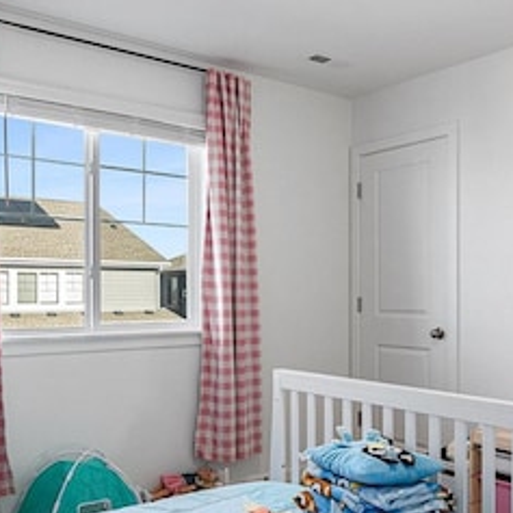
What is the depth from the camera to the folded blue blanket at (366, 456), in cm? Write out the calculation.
Edges: (306, 460), (439, 460)
Actual size across the line of sight: about 37.5 cm
Size in the image = 439 - 306 = 133 px
Focal length: about 670 px
Depth = focal length * actual size / size in the image = 670 * 37.5 / 133 = 188.9 cm
